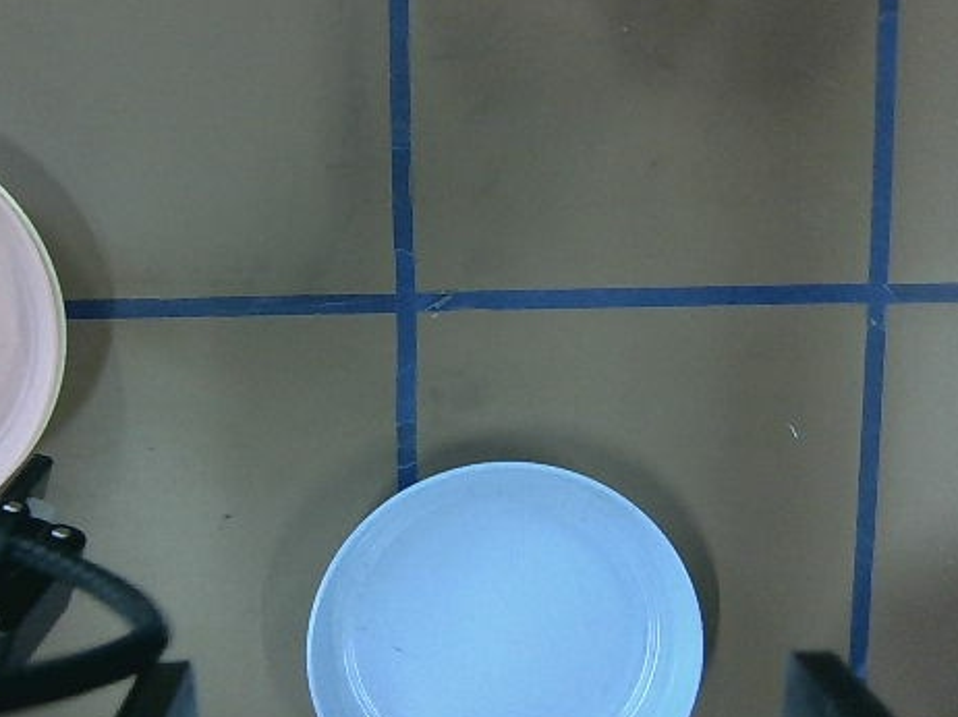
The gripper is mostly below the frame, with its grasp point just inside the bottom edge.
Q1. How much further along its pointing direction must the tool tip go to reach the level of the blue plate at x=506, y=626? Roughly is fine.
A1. Roughly 34 centimetres ahead of the tips.

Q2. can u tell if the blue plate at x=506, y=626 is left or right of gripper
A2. right

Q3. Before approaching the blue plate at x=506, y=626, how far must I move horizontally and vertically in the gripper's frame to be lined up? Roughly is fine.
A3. Go 4 centimetres right and 13 centimetres down.

